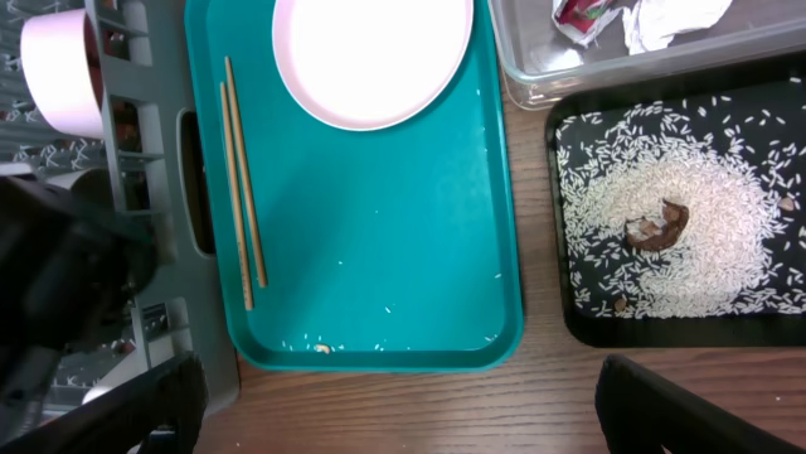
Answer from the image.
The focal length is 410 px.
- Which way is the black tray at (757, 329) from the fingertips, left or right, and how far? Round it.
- Right: 26 centimetres
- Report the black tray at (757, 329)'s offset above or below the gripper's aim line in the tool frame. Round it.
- Down: 12 centimetres
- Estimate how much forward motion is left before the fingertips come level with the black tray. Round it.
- 17 centimetres
